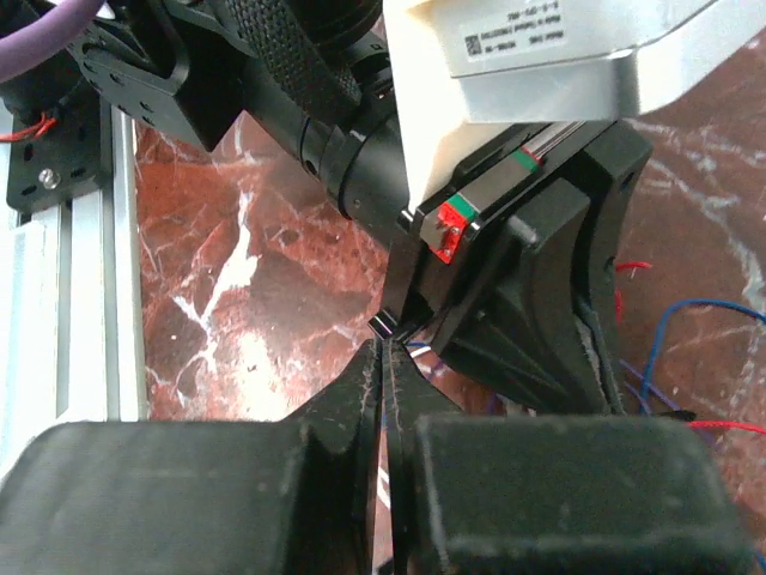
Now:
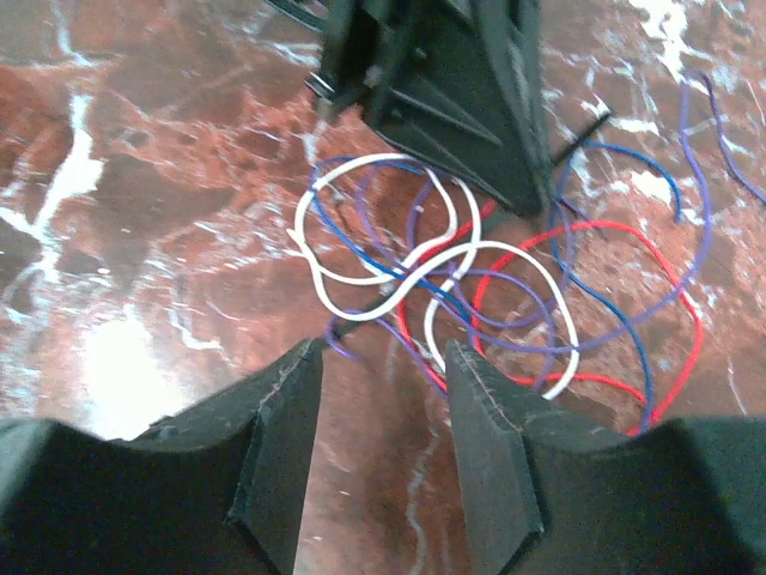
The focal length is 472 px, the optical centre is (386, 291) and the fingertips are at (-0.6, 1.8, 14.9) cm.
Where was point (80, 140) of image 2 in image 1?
[243, 236]
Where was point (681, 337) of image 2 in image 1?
out of view
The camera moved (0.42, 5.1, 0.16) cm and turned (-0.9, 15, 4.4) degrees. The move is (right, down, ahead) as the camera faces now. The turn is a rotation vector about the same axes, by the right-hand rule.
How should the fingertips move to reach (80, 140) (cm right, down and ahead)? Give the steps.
Same point in image 1: (243, 236)
Lens distortion: small
With the camera's turn undone = (243, 236) rotated by (0.9, -15, -4.4) degrees = (87, 239)
Disparity in y = 239 - 140 = 99 px
Pixels from centre = 239 - 291 = -52 px
Depth = (focal length · move down - pixels from centre · move ahead) / disparity = (472 · 5.1 - (-52) · 0.16) / 99 = (2407.2 - (-8.32)) / 99 = 2415.52 / 99 = 24.4 cm
Right of the camera ≈ -16.0 cm
Down from the camera ≈ -7.9 cm
Offset = (right, down, depth) - fingertips = (-16.0, -7.9, 24.4) - (-0.6, 1.8, 14.9) = (-15.4, -9.7, 9.5) cm
Between the fingers? no
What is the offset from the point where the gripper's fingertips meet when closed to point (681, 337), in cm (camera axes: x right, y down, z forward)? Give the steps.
Same point in image 1: out of view, so can't triangulate
Depth by eye ≈ 20.9 cm
Right of the camera ≈ 13.3 cm
Down from the camera ≈ 2.1 cm
Offset = (right, down, depth) - fingertips = (13.3, 2.1, 20.9) - (-0.6, 1.8, 14.9) = (13.9, 0.3, 6.0) cm
Between the fingers? no
